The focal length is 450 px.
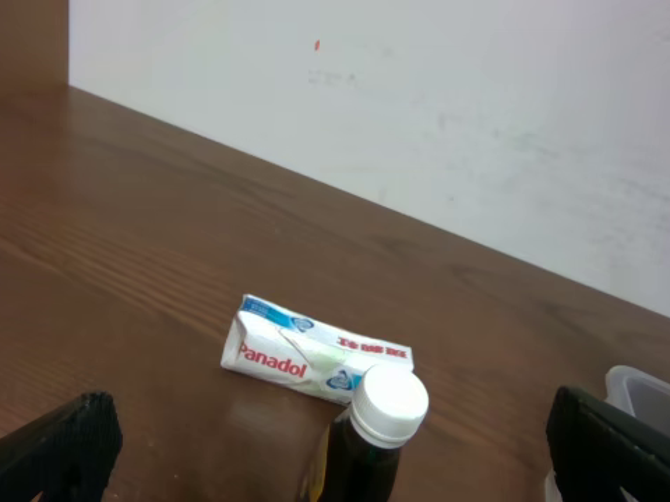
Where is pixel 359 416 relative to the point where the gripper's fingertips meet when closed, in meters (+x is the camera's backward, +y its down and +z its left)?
(-0.091, 0.034, -0.013)

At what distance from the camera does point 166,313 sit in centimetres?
34.3

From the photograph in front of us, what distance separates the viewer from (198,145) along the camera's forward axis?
0.629 m

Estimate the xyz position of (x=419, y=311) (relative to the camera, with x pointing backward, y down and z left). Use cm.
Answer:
(-44.6, 5.9, -8.2)

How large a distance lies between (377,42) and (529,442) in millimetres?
455

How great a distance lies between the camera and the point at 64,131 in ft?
1.794

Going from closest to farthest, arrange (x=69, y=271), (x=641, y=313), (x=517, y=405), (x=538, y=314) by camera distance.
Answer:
(x=69, y=271) < (x=517, y=405) < (x=538, y=314) < (x=641, y=313)

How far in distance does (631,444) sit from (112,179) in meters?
0.516

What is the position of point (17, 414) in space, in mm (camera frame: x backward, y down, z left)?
(-244, 91, 176)

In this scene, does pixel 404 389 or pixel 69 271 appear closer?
pixel 404 389

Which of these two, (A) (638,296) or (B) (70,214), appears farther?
(A) (638,296)

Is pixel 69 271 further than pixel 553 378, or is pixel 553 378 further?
pixel 553 378

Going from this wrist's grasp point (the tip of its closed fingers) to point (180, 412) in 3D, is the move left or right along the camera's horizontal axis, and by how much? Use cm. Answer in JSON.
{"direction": "left", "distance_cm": 9.2}

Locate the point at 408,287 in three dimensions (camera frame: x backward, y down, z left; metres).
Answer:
(-0.477, 0.039, -0.076)

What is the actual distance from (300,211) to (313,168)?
0.110 m

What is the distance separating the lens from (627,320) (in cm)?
56.3

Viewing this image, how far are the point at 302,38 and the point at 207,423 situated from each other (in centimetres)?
47.3

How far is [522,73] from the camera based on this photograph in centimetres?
52.1

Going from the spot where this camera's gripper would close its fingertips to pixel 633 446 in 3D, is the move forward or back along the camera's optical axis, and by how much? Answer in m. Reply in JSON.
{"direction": "back", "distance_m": 0.024}

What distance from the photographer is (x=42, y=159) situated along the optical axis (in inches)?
18.73

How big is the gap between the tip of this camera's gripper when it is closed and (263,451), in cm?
20.1

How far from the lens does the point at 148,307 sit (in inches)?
13.45

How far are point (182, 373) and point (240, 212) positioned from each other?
239 mm

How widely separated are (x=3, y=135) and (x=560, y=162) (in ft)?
2.121

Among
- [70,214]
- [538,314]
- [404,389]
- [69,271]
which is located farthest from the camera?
[538,314]

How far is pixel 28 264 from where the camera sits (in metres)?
0.342

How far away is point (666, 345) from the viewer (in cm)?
54.1
